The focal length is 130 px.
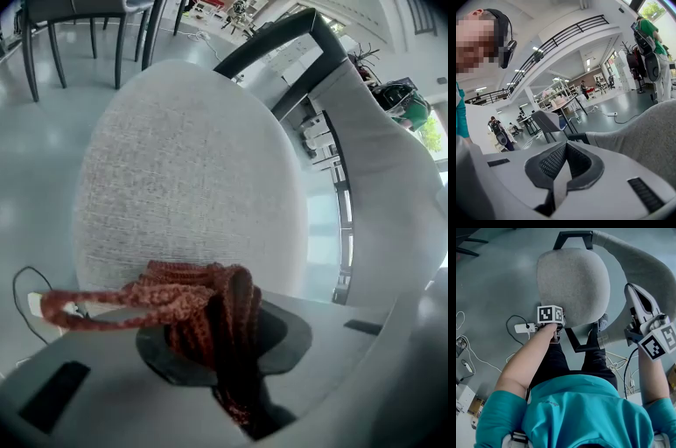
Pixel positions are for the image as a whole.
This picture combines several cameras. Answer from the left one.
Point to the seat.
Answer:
(190,175)

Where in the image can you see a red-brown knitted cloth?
(199,302)

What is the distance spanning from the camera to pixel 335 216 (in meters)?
1.844

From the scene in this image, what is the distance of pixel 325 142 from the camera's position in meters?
1.181

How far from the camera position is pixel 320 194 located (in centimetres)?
149.1

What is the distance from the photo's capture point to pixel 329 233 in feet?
5.315
